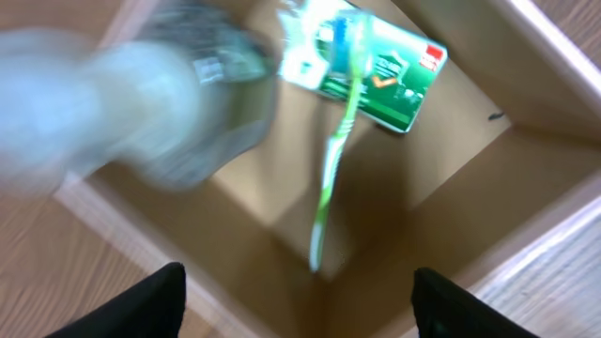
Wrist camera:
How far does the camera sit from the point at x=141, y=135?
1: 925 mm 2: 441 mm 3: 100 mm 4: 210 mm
3
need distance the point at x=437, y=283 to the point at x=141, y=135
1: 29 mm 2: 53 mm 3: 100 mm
3
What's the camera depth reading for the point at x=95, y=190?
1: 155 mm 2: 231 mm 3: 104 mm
1
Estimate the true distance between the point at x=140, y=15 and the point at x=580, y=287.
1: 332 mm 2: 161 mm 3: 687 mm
1
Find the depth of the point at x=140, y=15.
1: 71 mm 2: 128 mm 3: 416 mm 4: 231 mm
2
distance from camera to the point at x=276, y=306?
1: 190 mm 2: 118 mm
1
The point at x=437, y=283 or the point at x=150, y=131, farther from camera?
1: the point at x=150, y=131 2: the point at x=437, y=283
1
